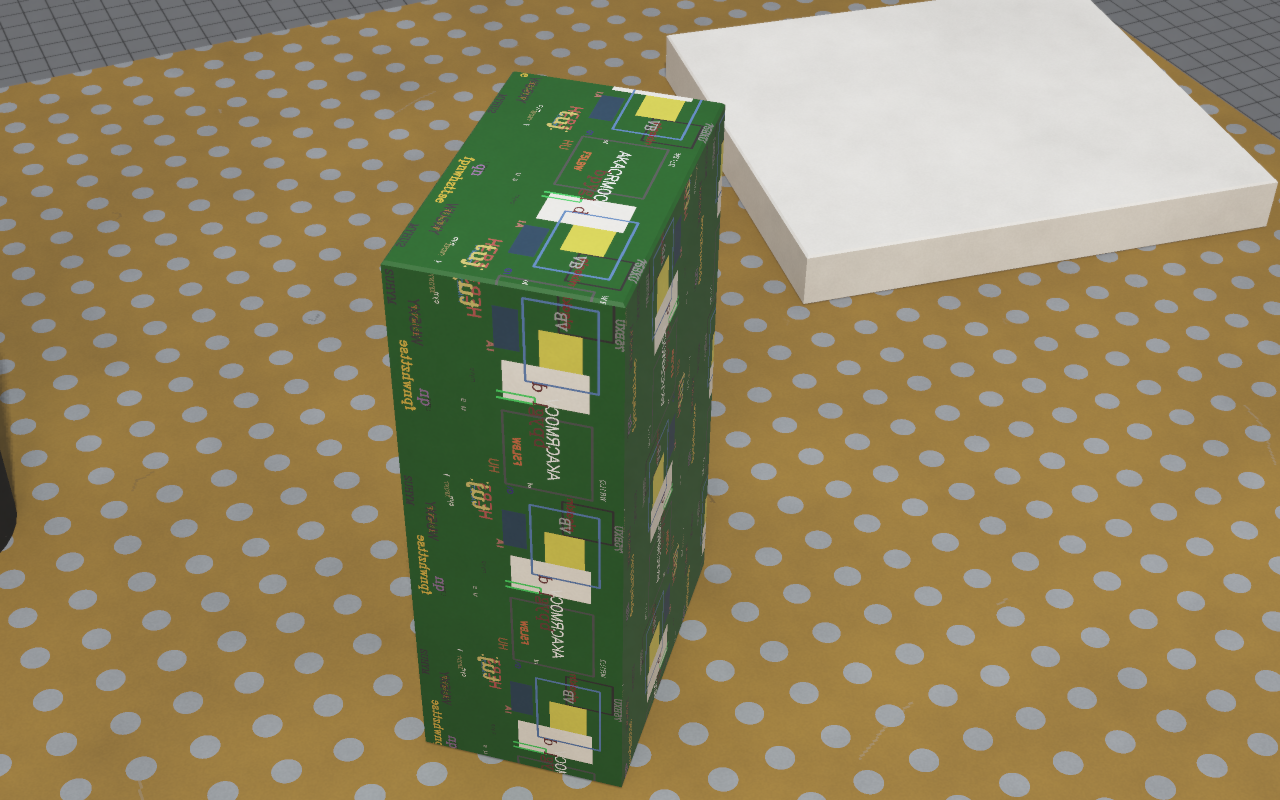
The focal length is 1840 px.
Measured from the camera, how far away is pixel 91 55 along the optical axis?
84.66 inches

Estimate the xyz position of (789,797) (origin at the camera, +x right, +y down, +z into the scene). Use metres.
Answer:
(0.042, 0.113, 0.521)

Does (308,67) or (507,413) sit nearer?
(507,413)

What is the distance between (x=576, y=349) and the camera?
0.427 metres

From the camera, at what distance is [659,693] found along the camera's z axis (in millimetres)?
551

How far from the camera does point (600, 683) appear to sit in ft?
1.631

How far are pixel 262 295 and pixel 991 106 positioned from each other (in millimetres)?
313

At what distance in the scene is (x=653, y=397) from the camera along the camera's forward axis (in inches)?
18.29

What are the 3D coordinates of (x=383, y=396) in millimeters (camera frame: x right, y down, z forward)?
(-92, -1, 658)

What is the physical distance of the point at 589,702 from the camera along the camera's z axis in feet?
1.651

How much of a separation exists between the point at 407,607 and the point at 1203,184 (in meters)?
0.367

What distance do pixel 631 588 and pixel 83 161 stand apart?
40.4 centimetres

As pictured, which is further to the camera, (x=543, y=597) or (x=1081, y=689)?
(x=1081, y=689)

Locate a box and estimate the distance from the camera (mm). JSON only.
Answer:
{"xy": [960, 142], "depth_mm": 754}

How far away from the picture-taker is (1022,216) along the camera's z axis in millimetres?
712

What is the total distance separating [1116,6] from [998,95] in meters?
1.595

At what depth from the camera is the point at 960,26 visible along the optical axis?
831 mm

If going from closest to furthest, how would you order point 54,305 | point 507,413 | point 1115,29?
point 507,413, point 54,305, point 1115,29
